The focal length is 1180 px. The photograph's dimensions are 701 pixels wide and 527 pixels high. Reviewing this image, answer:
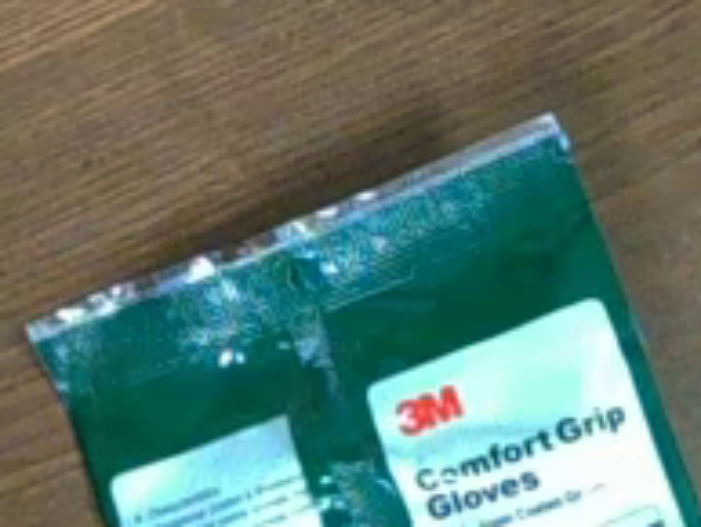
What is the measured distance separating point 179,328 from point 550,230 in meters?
0.093

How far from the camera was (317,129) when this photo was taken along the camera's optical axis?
0.312 metres

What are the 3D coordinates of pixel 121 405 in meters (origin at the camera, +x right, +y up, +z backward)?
(-0.056, -0.034, -0.295)

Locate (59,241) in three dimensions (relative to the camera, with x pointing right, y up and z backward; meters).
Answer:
(-0.076, 0.006, -0.312)

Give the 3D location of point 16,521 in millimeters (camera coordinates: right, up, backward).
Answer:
(-85, -65, -307)

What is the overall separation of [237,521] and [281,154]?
9.4 cm

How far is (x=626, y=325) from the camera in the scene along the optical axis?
10.80 inches

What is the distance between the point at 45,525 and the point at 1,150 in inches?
3.84

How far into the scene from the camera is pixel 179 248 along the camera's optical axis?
1.020ft

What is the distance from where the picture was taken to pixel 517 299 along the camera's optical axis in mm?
276

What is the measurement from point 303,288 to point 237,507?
5.4cm

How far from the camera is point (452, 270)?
0.917 ft

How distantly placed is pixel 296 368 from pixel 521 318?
0.180ft

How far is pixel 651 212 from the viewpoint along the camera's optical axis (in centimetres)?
30.8

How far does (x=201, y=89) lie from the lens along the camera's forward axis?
1.030 ft

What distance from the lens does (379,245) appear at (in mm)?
283

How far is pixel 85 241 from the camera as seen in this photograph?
312 millimetres
